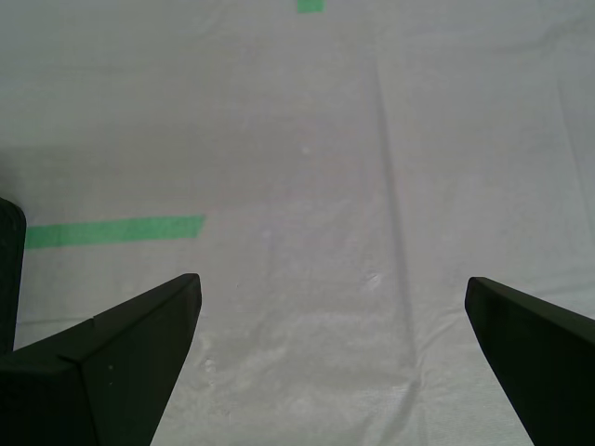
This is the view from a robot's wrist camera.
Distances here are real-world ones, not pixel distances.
- distance from the spot at (482, 226) to the spot at (208, 205)?
- My estimate is 9.3 inches.
- For this image, is the spot at (263, 286) less than 5 inches away from the camera?
- no
- How much greater is the camera distance to the spot at (272, 248) than to the spot at (155, 392)?
- 8.6 inches.
- Can you estimate how far the spot at (155, 392) is from the spot at (272, 248)?
- It's about 8.6 inches.
- Camera distance of the spot at (208, 205)?
- Estimated at 11.9 inches.
- I'm checking: the spot at (482, 226) further than 20 inches from the camera?
- no
- Range to the spot at (259, 108)?
- Maybe 12.6 inches.
